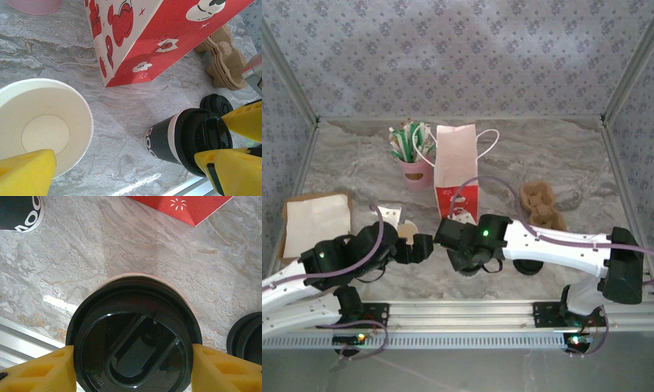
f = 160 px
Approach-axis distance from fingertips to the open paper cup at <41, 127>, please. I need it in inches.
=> 4.5
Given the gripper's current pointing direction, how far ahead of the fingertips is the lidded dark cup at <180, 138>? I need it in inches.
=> 3.5
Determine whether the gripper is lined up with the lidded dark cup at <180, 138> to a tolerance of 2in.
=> No
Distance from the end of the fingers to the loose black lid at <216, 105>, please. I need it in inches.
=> 13.0
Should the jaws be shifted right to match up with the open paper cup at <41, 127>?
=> No
